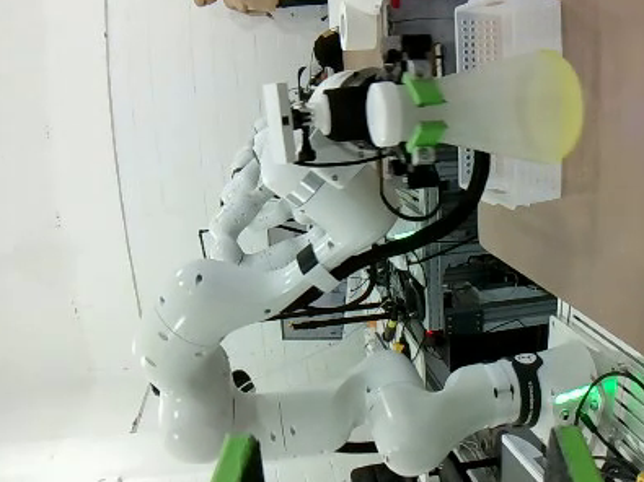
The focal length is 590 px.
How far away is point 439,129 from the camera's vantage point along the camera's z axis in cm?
47.5

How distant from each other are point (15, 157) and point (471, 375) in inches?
190.86

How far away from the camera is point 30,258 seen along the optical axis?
16.262 feet

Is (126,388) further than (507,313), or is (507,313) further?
(126,388)

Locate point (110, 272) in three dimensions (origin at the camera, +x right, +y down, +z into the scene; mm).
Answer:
(-1925, 261, 5107)

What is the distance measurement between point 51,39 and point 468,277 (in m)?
3.905

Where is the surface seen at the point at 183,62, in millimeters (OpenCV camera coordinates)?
(-1137, -1450, 4559)

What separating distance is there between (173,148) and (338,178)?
438.5cm

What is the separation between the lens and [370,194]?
67.9 cm

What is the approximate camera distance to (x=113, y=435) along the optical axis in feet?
15.550

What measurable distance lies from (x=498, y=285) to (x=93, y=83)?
3687mm

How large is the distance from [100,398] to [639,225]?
5.489m

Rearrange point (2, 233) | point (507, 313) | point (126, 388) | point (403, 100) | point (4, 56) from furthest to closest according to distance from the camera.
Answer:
point (126, 388) > point (2, 233) > point (4, 56) > point (507, 313) > point (403, 100)

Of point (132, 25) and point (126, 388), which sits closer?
point (132, 25)

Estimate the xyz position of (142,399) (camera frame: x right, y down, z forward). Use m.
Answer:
(-1.710, 1.457, 5.229)

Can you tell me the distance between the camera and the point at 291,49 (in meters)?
4.619

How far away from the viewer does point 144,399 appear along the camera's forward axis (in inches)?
205.78

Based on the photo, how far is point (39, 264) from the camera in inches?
196.76

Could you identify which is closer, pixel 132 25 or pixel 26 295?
pixel 132 25

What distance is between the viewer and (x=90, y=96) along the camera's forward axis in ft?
14.967

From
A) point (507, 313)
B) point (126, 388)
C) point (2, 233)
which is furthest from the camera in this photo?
point (126, 388)

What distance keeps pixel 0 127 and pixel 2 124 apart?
0.036 meters

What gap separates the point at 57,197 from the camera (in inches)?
189.79
